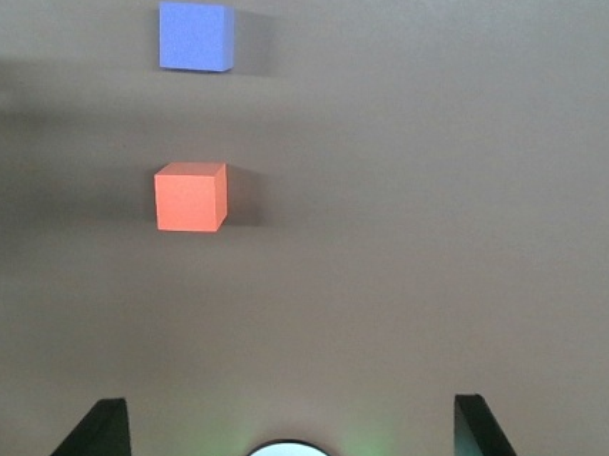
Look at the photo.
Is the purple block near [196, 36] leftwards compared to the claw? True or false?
true

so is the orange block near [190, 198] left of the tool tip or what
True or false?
true

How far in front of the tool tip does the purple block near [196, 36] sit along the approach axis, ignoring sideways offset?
0.374 m

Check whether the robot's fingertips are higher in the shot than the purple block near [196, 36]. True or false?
false

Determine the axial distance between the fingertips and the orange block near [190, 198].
0.406 m

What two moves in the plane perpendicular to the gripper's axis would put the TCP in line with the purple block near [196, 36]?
left by 0.109 m, then up by 0.175 m

